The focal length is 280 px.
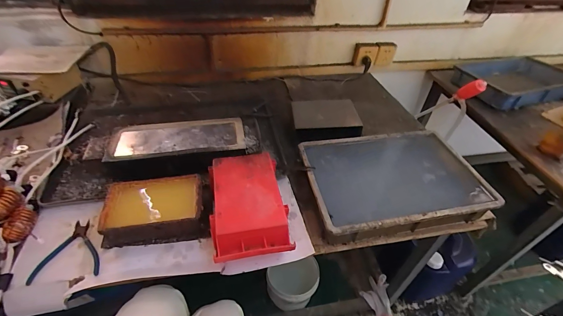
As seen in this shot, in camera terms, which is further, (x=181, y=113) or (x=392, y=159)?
(x=181, y=113)

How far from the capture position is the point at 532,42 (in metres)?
1.337

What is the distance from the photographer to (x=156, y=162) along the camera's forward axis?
2.335 ft

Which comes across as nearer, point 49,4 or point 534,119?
point 49,4

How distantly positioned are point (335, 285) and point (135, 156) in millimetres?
1081

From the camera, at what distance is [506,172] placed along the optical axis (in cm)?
188.0

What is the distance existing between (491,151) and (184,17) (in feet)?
6.437

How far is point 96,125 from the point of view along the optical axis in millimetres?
898

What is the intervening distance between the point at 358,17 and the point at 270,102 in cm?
50.9

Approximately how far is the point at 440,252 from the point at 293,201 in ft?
2.537

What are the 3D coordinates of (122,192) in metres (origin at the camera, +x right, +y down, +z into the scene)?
(-0.370, 0.081, 0.663)

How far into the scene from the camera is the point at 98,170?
2.387 ft

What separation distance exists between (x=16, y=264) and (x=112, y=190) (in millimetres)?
226

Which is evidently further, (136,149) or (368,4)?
(368,4)

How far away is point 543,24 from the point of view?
1.301 metres

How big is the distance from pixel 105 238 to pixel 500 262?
4.557ft

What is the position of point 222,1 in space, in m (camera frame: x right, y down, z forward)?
(-0.207, -0.547, 0.992)

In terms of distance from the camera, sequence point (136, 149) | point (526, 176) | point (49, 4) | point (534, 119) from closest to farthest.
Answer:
point (136, 149) → point (49, 4) → point (534, 119) → point (526, 176)

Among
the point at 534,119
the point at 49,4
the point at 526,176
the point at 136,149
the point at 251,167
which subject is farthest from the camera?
the point at 526,176

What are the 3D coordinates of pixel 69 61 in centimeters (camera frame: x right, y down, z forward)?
(-69.8, -31.9, 93.8)

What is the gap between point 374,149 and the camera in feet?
2.596

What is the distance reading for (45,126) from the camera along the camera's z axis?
3.000 ft

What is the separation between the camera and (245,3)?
1.004m
